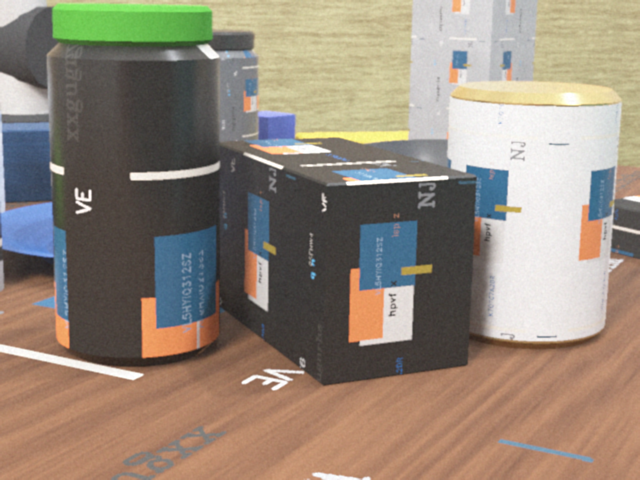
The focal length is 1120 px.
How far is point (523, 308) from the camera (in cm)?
47.5
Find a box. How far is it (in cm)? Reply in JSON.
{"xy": [347, 255], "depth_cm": 42.4}
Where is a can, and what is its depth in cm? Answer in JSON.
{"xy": [538, 207], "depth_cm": 46.5}
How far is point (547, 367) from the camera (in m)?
0.459
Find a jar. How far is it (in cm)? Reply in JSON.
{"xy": [135, 181], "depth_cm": 42.8}
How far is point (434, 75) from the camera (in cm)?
86.0
